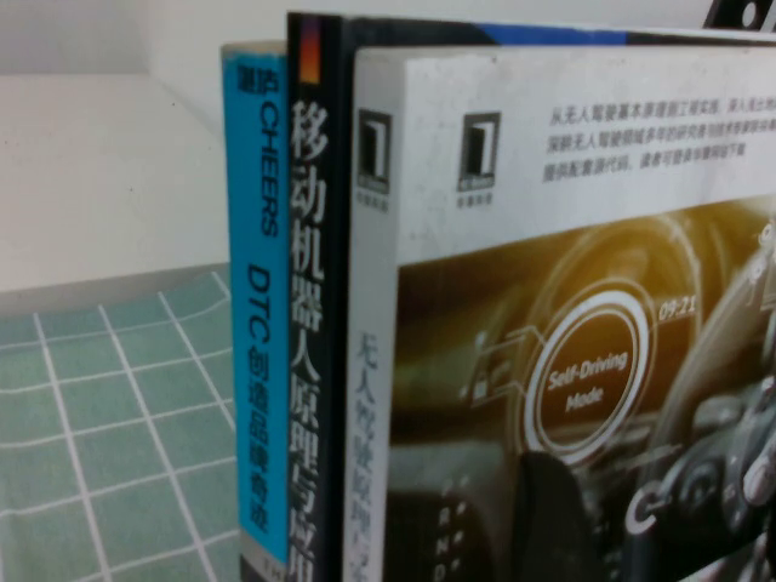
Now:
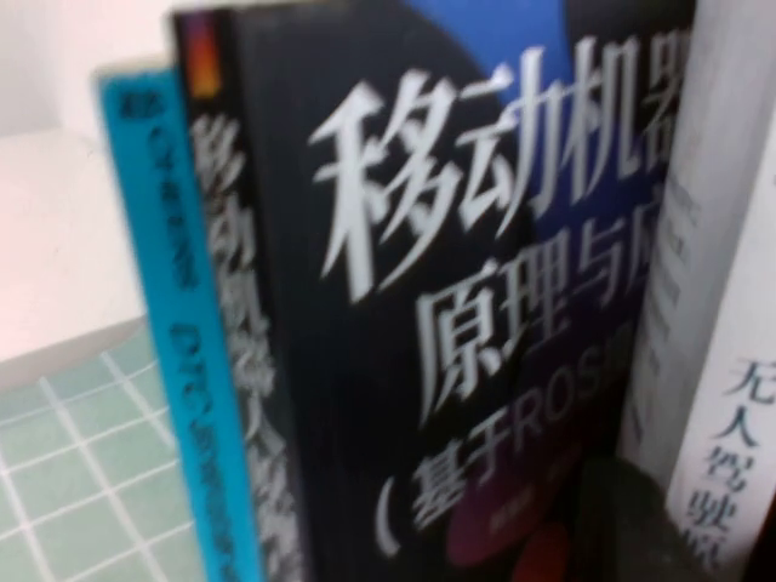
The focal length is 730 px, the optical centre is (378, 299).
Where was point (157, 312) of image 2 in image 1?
[238, 252]
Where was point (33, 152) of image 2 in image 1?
[122, 95]
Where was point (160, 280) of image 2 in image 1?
[247, 226]
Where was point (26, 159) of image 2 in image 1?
[114, 100]
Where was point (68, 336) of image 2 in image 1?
[130, 272]
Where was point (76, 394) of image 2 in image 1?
[131, 326]
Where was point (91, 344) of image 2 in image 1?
[150, 283]
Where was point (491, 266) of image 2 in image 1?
moved
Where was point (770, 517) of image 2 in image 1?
moved
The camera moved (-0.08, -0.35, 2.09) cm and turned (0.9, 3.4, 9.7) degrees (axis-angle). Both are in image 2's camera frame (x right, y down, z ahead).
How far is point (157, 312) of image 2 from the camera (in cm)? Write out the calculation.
In image 1: (238, 252)
Lens distortion: small
Without the rotation = (238, 252) rotated by (-0.9, -3.4, -9.7) degrees = (188, 291)
Disparity in x = 188 - 157 = 31 px
Pixels from centre = 188 - 378 = -190 px
Depth = (focal length * move right - pixels from centre * move ahead) / disparity = (730 * (-0.08) - (-190) * 2.09) / 31 = (-58.4 - (-397.1)) / 31 = 338.7 / 31 = 10.9 cm
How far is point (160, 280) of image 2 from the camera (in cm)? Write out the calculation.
In image 1: (247, 226)
Lens distortion: small
Without the rotation = (247, 226) rotated by (-0.9, -3.4, -9.7) degrees = (192, 264)
Disparity in x = 192 - 160 = 32 px
Pixels from centre = 192 - 378 = -186 px
Depth = (focal length * move right - pixels from centre * move ahead) / disparity = (730 * (-0.08) - (-186) * 2.09) / 32 = (-58.4 - (-388.74)) / 32 = 330.34 / 32 = 10.3 cm
